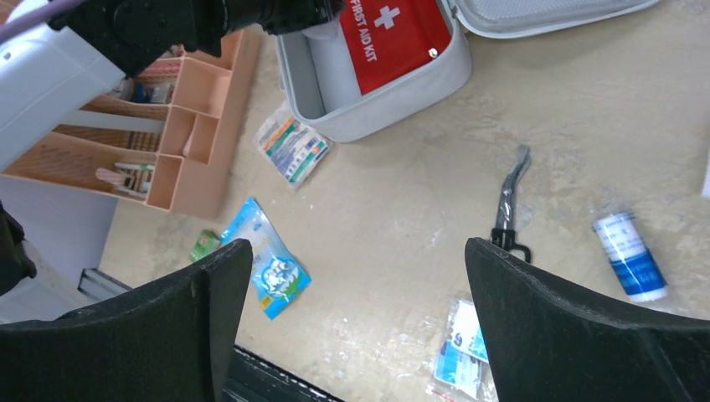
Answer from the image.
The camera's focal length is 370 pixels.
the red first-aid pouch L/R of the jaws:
right
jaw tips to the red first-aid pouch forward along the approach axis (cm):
41
